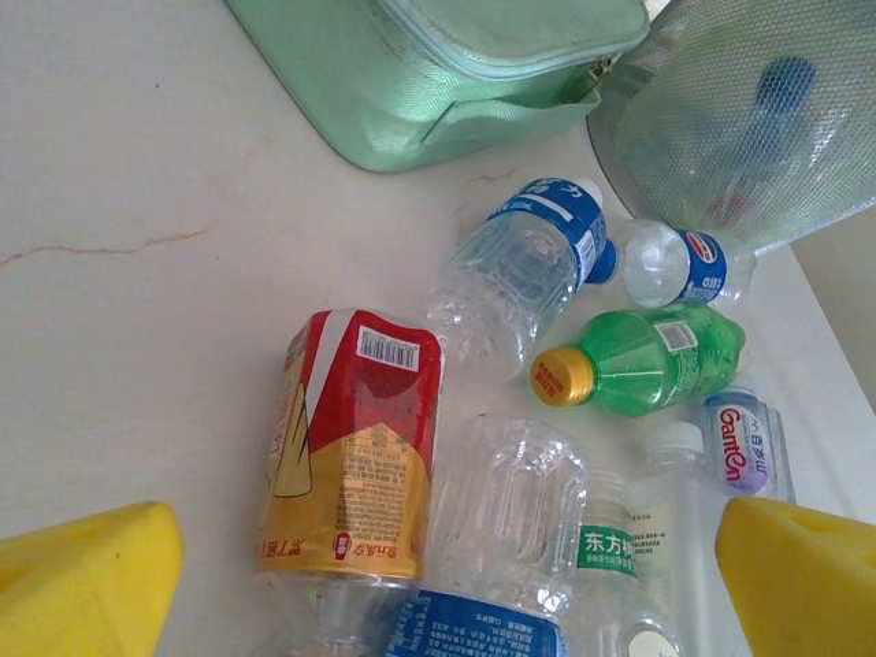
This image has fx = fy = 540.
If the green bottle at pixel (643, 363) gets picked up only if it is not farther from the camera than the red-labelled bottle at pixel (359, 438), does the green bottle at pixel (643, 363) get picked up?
no
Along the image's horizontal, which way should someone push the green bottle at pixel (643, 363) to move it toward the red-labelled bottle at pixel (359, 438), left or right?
left
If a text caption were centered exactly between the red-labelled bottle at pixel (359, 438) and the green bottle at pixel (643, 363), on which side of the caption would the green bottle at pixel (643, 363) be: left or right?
right
